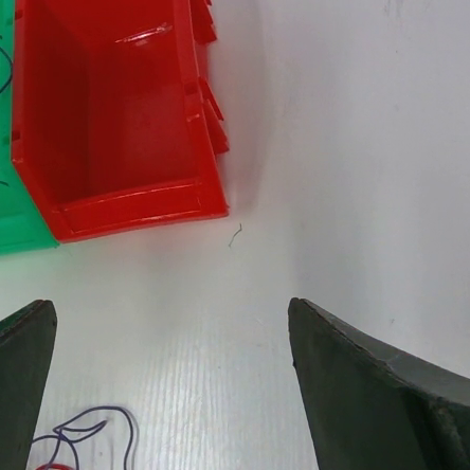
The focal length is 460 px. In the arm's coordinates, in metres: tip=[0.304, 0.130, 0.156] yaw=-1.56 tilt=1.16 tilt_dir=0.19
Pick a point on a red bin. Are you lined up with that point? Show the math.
Red bin: pixel (118, 134)
Going straight down, the gripper lands at: (257, 335)
Offset right in the image ≈ -0.099 m
Offset up in the image ≈ 0.152 m
Image right, in the arm's axes = (cos(yaw), sin(yaw)) = (cos(-1.56), sin(-1.56)) = (0.011, -1.000)
Image up, in the arm's axes = (-sin(yaw), cos(yaw)) = (1.000, 0.011)
Move = offset right × image right + offset up × image up = -0.099 × (0.011, -1.000) + 0.152 × (1.000, 0.011) = (0.151, 0.101) m
Goal = tip + move = (0.304, 0.130) + (0.151, 0.101) = (0.455, 0.231) m
Distance to move = √(0.151² + 0.101²) = 0.182 m
Lined up (within 0.02 m)? 0.182 ≥ 0.02, so no
